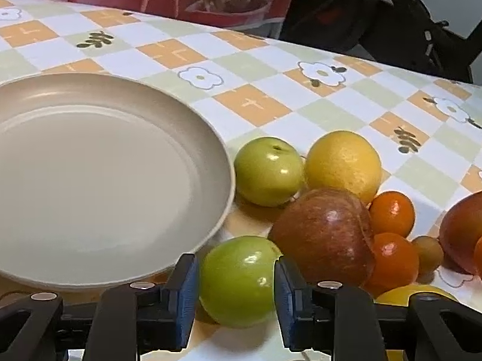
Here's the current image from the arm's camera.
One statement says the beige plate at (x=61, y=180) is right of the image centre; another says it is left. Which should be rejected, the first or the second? the first
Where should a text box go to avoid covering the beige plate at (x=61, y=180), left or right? right
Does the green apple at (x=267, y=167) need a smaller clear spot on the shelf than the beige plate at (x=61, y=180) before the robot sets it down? yes
